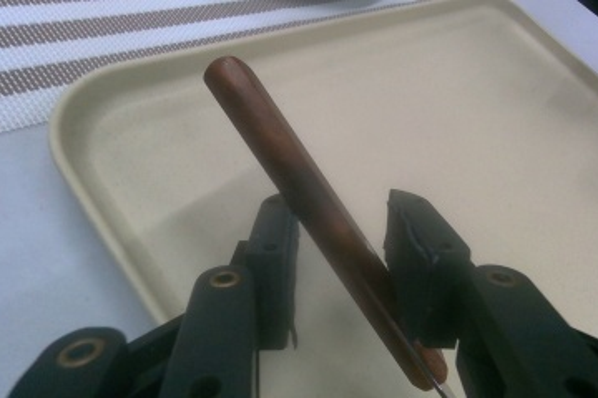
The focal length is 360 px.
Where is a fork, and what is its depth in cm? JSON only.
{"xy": [321, 216], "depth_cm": 8.5}
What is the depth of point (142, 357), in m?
0.06
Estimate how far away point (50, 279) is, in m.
0.10
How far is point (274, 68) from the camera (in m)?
0.17
